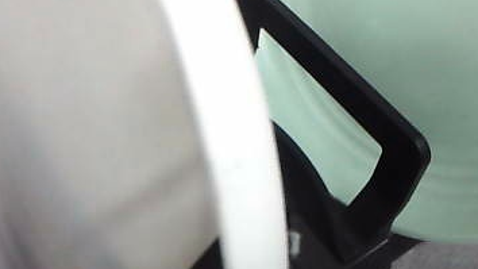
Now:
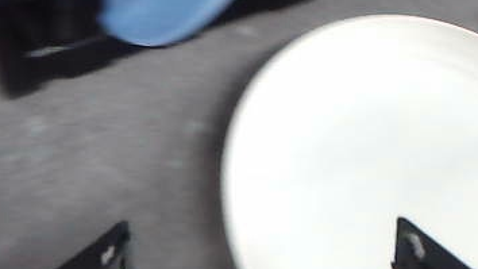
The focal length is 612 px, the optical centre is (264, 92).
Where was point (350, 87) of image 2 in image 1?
out of view
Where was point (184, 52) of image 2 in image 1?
out of view
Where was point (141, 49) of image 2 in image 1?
out of view
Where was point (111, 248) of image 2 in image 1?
on the gripper
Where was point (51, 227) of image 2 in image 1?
out of view
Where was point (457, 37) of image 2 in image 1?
out of view
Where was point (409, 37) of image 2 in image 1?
out of view
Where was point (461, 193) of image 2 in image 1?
out of view
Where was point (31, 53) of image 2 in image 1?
out of view
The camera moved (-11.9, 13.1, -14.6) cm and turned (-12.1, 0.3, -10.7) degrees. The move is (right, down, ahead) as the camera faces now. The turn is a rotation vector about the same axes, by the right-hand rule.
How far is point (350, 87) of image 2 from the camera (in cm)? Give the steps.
In image 1: out of view, so can't triangulate
Estimated depth: about 33.8 cm
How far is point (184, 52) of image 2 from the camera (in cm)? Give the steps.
In image 1: out of view, so can't triangulate
Estimated depth: about 33.8 cm
